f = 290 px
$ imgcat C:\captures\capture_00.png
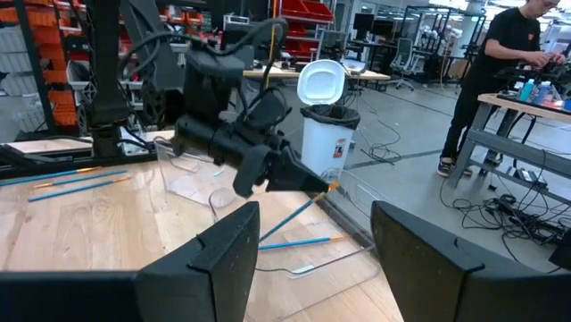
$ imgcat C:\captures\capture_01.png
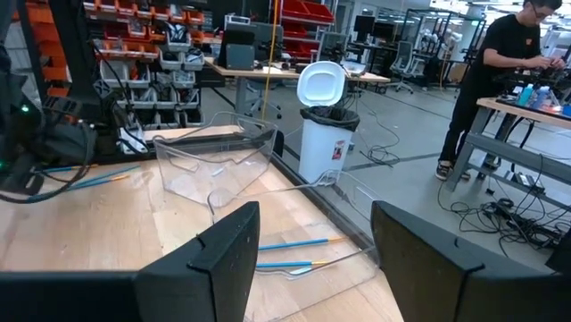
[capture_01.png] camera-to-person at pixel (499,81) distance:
226 centimetres.
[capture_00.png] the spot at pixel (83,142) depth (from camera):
70 centimetres.
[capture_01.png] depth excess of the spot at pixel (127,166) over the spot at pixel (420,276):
58 centimetres.
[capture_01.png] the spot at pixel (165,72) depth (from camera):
217 centimetres.
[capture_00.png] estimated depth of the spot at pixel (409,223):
8 centimetres.
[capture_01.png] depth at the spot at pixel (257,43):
258 centimetres.
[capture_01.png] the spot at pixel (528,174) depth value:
235 centimetres.
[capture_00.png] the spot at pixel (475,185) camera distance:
267 centimetres.
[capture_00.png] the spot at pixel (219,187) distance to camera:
61 centimetres.
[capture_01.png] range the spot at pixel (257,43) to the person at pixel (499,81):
202 centimetres.
